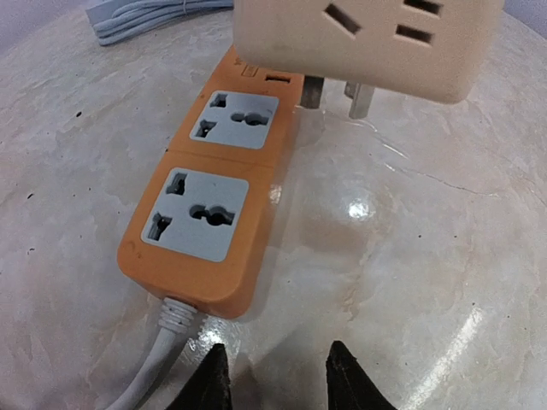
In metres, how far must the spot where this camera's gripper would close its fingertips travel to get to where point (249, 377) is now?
0.022

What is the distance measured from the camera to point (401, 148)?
0.539 ft

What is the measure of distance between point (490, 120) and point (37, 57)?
0.463m

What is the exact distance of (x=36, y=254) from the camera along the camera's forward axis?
130mm

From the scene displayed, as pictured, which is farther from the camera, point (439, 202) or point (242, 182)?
point (439, 202)

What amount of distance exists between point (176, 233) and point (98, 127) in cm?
12.8

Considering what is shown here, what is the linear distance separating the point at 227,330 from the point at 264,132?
0.084m

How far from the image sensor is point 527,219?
0.139 meters

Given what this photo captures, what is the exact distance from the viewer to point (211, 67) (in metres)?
0.205

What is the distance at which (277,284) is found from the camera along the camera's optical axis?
12.5cm

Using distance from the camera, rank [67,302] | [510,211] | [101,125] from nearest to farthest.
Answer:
[67,302] → [510,211] → [101,125]

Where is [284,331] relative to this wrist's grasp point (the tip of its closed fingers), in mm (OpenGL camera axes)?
(3, 0, -20)

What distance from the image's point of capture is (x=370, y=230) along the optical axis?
0.138m

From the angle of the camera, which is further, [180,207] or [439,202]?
[439,202]

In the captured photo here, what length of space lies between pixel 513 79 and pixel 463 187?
0.189 m

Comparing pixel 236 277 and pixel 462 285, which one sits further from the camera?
pixel 462 285

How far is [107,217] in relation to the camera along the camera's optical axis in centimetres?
14.2

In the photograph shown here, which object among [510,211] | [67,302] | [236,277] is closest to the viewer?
[236,277]

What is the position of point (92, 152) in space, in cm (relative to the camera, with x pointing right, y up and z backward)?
(-11.5, 3.4, -16.5)

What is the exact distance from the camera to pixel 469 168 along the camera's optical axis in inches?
6.18

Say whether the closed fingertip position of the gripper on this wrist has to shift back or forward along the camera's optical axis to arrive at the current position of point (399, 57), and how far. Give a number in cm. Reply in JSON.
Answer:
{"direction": "back", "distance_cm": 4.3}

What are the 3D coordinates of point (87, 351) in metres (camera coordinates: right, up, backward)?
(-0.084, -0.066, -0.107)

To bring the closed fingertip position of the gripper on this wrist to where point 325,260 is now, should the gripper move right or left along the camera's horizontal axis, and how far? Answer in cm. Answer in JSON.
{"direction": "right", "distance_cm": 2.1}

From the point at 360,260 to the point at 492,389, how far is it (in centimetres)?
9.3

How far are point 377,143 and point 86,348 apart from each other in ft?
0.608

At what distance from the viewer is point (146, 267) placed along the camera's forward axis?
3.83 inches

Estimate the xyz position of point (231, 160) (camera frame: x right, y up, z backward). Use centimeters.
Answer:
(-1.7, 1.8, -12.0)
